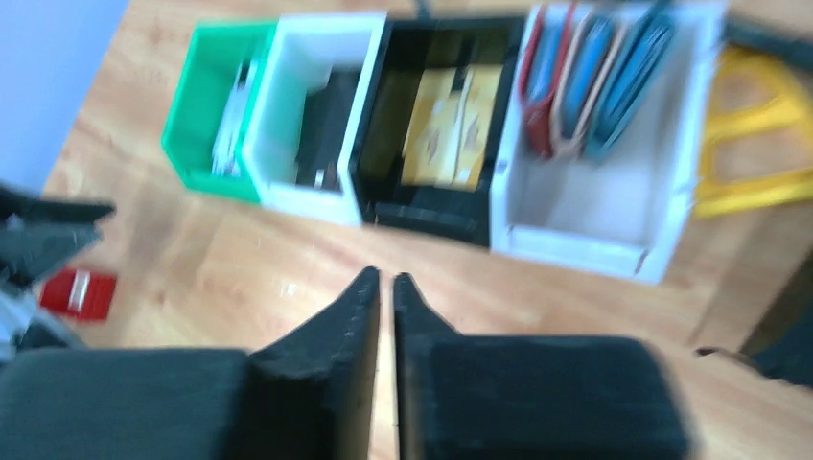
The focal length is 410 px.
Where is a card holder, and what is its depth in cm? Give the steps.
Location: (650, 35)
Edges: (609, 71), (646, 89)
Apparent span = √((646 − 609)² + (89 − 71)²) = 41 px
True span ≈ 2.5 cm
Distance from the camera = focal length × true span / apparent span = 410 × 2.5 / 41 = 25.0 cm
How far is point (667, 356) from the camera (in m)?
0.299
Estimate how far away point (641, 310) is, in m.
0.311
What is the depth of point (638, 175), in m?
0.326
